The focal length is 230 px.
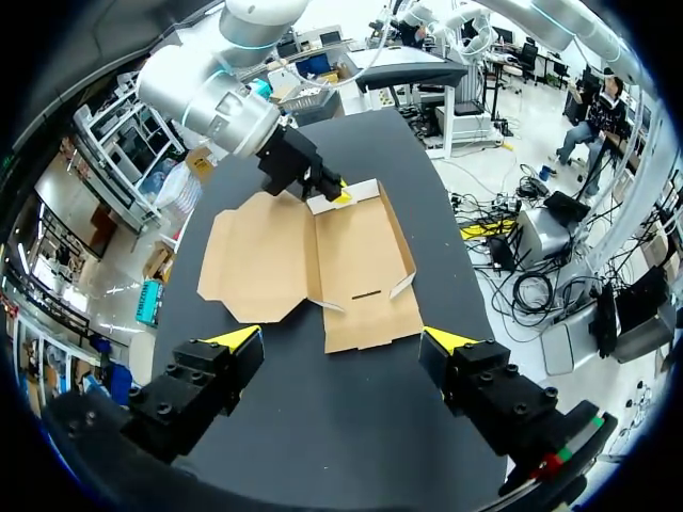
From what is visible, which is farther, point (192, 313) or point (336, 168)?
point (336, 168)

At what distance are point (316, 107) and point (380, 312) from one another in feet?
3.953

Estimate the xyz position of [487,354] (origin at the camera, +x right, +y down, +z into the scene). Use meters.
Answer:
(0.052, 0.038, 0.063)

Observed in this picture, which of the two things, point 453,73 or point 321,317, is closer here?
point 321,317

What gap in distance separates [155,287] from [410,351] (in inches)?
74.12

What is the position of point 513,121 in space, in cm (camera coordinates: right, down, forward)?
(197.4, -150.3, 171.8)

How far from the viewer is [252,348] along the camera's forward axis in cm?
9.2

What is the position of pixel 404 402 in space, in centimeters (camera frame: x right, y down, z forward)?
(7.9, 19.6, 23.4)

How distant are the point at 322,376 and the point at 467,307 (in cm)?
22.6

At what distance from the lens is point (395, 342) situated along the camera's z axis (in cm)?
28.2

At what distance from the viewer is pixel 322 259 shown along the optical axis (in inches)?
14.83

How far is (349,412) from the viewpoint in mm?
243

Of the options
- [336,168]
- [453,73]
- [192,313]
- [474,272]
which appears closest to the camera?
[474,272]

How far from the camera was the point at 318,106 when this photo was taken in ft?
3.530

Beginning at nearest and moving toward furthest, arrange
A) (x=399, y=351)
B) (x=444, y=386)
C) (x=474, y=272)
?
(x=444, y=386)
(x=399, y=351)
(x=474, y=272)

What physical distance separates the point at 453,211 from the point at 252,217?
1.172ft

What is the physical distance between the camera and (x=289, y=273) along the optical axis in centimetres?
31.9

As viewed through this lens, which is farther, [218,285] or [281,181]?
[281,181]

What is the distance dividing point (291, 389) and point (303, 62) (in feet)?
14.992

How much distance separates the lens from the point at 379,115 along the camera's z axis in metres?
0.616

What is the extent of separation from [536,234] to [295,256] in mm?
995

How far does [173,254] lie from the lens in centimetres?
149.9

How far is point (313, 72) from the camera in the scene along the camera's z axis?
10.358 ft
